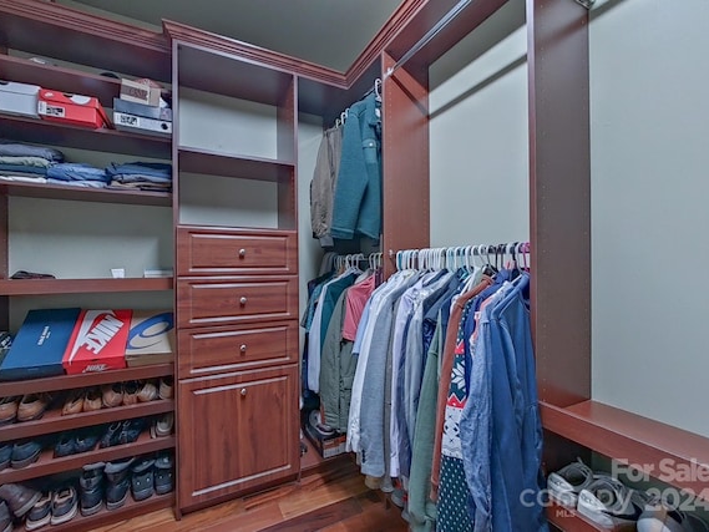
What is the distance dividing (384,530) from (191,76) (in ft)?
7.86

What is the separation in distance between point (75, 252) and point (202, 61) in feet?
3.73

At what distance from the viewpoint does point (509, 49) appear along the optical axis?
124cm

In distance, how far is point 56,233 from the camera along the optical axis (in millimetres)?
1537

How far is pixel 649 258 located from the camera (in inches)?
35.4

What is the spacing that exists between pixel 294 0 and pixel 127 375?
1.96 meters

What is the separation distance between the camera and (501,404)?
2.73ft

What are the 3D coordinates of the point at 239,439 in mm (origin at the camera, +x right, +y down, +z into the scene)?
(-550, 827, 1537)

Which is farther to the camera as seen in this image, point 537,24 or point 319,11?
point 319,11

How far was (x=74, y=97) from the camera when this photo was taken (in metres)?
1.31

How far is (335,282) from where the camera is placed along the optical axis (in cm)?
174

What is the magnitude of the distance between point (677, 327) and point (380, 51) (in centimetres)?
150

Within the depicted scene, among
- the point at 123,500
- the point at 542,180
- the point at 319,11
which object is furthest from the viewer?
the point at 319,11

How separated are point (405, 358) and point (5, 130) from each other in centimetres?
193

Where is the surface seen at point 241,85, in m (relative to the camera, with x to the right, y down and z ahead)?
(-0.64, -1.01, 1.79)

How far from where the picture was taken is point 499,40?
1.28m

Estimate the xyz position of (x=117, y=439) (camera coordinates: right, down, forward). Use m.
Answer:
(-1.06, 0.78, 1.42)

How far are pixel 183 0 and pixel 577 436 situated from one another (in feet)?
7.86

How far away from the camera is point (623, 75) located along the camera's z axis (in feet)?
3.11

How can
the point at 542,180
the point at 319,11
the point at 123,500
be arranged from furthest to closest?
1. the point at 319,11
2. the point at 123,500
3. the point at 542,180

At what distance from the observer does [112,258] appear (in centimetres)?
165

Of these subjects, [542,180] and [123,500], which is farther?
[123,500]
